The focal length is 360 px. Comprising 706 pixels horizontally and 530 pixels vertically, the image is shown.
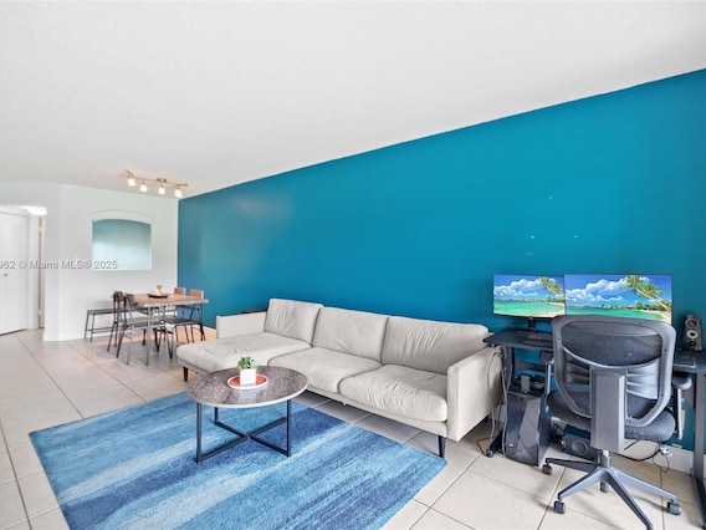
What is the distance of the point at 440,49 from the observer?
6.88 feet

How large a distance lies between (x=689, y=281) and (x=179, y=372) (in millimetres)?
4861

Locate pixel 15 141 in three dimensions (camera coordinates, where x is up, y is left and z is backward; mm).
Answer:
(1311, 3579, -3807)

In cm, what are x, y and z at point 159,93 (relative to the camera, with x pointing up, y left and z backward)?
(129, 146, -271)

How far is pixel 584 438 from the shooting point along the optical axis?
8.20ft

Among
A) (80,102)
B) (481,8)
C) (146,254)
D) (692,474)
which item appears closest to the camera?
(481,8)

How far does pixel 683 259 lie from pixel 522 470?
1758mm

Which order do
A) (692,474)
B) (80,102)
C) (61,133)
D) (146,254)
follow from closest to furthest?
(692,474) → (80,102) → (61,133) → (146,254)

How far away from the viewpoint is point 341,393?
115 inches

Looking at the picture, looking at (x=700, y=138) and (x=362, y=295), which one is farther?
(x=362, y=295)

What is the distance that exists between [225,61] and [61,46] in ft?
3.03

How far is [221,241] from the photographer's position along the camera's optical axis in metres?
6.16

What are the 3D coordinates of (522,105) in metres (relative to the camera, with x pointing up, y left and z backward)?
(1.27, -1.35, -2.83)

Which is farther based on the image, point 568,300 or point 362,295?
point 362,295

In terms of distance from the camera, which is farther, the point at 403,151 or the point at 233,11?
the point at 403,151

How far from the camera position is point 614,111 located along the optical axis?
8.47 ft

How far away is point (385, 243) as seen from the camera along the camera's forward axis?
3867 millimetres

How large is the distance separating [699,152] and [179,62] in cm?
340

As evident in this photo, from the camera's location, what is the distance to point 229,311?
600 centimetres

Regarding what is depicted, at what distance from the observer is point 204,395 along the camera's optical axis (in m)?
2.39

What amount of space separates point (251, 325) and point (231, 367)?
1181mm

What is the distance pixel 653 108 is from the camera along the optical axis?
8.03 feet

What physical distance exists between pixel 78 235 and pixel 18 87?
4.35 m
